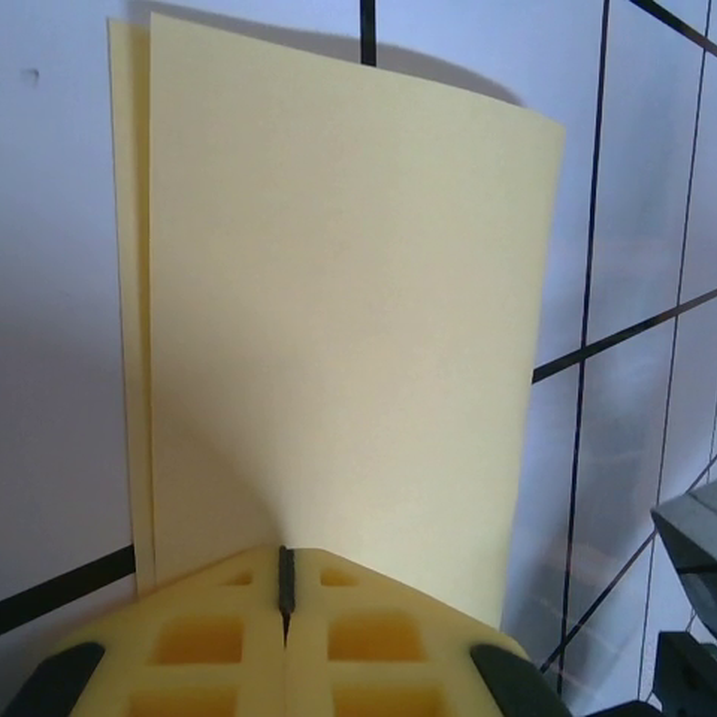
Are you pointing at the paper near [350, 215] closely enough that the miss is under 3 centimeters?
No.

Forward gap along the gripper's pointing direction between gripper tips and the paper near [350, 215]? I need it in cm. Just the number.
1.9

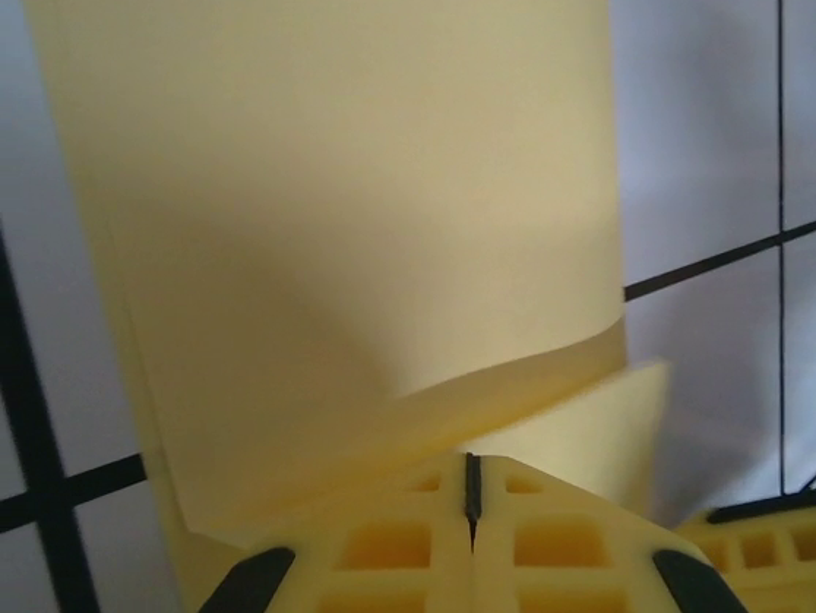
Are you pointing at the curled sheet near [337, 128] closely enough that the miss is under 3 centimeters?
No.

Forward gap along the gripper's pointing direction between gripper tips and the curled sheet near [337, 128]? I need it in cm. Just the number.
2.2

